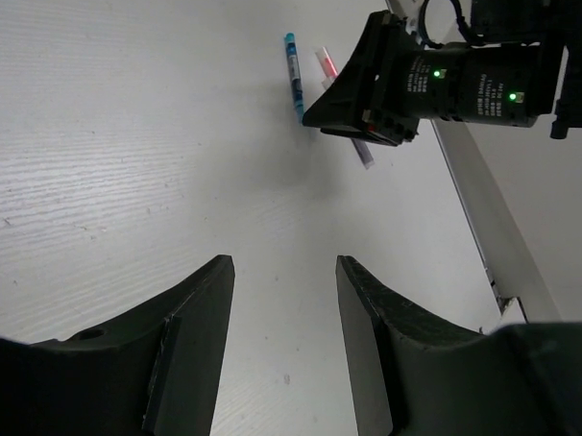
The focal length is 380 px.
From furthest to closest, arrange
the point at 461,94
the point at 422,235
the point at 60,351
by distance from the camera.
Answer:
the point at 422,235 → the point at 461,94 → the point at 60,351

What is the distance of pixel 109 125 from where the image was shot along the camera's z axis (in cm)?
26.7

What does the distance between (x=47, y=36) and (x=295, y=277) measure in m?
0.260

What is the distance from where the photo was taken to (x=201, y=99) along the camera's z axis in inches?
12.82

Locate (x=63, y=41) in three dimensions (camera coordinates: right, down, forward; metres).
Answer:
(-0.156, -0.121, 0.260)

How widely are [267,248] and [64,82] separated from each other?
0.635 ft

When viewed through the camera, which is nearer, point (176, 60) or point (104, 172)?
point (104, 172)

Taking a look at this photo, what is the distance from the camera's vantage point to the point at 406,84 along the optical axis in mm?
307

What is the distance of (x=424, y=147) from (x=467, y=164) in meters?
0.143

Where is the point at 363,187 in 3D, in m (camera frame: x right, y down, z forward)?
(0.088, -0.037, 0.455)

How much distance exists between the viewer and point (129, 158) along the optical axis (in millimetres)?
270

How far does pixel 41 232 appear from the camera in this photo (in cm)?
22.4

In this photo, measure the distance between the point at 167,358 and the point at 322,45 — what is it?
1.551ft

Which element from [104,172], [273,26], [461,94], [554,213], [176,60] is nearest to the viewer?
[104,172]

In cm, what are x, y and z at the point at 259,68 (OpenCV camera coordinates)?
(-3.2, -15.3, 38.5)

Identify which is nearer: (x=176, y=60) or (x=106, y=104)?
(x=106, y=104)

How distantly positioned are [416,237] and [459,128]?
0.293 metres

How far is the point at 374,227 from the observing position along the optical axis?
44.8cm

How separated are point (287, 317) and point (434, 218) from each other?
327 millimetres

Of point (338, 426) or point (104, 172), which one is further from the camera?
point (338, 426)

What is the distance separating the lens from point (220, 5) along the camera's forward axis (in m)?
0.370

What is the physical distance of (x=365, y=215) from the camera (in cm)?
44.2

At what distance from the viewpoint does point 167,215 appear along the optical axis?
0.279 meters
